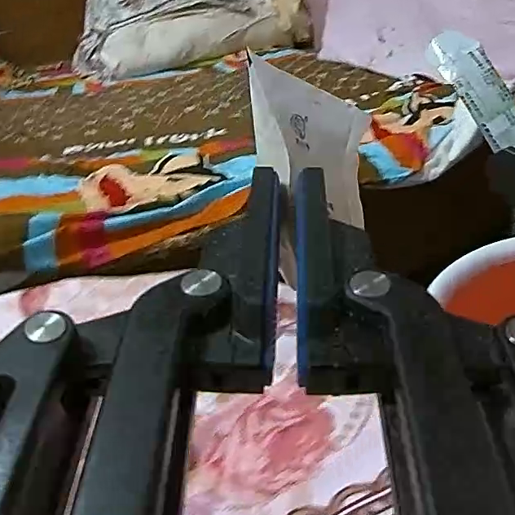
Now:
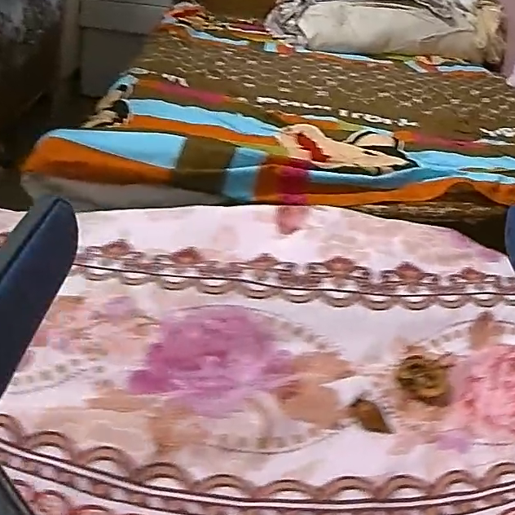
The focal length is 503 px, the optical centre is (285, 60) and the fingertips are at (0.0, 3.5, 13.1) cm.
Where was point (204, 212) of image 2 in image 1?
out of view
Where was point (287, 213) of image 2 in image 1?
[30, 297]
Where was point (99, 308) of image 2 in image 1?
out of view
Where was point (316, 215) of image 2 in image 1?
[58, 292]
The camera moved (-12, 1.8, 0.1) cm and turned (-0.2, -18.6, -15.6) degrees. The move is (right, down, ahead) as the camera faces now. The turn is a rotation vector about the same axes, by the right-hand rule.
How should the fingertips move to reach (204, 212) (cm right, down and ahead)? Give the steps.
In image 1: out of view, so can't triangulate
Depth by eye ≈ 34.9 cm
Right of the camera ≈ -5.9 cm
Down from the camera ≈ 11.0 cm
From the fingertips = (right, down, depth) - fingertips = (-5.9, 11.0, 34.9) - (0.0, 3.5, 13.1) = (-5.9, 7.5, 21.8) cm
Between the fingers? no
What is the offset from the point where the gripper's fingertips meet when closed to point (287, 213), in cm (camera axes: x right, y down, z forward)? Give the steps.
In image 1: (30, 297)
Lens distortion: too large to triangulate
Depth by eye ≈ 34.8 cm
Right of the camera ≈ 0.1 cm
Down from the camera ≈ 11.0 cm
From the fingertips = (right, down, depth) - fingertips = (0.1, 11.0, 34.8) - (0.0, 3.5, 13.1) = (0.1, 7.5, 21.7) cm
Between the fingers? no
